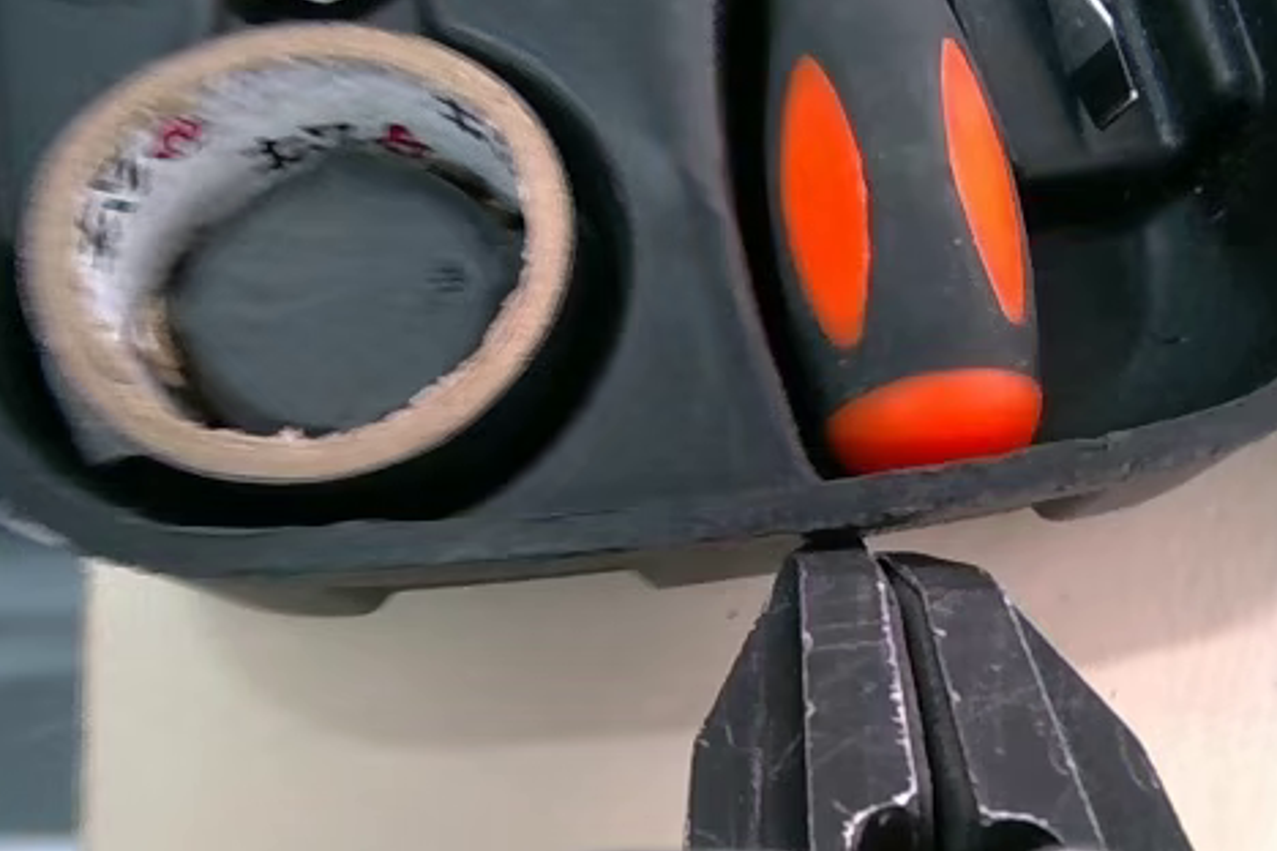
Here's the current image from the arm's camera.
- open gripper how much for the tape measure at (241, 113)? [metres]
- ~0.054 m
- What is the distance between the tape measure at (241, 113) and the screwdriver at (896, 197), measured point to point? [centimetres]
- ~7.1 cm
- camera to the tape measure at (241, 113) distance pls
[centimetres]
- ~11.6 cm
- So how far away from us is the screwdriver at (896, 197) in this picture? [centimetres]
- ~11.3 cm
